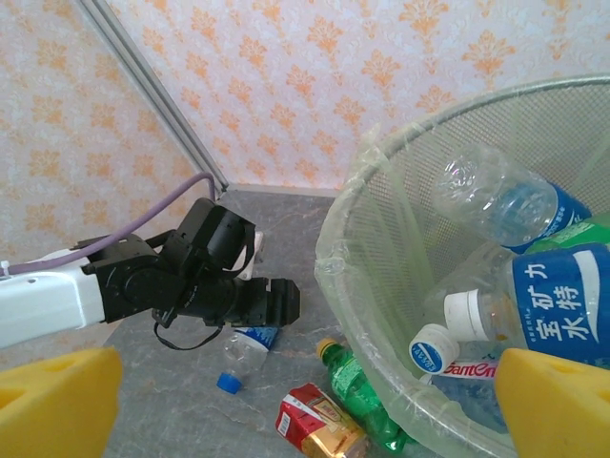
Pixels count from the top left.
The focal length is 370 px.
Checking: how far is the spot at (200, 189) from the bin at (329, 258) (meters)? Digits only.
0.764
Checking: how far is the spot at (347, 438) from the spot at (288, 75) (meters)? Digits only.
0.528
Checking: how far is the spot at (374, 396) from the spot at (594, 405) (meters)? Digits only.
0.354
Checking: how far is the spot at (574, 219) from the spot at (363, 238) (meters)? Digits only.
0.165
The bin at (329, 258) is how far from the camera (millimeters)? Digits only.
230
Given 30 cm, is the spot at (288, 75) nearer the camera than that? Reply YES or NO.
NO
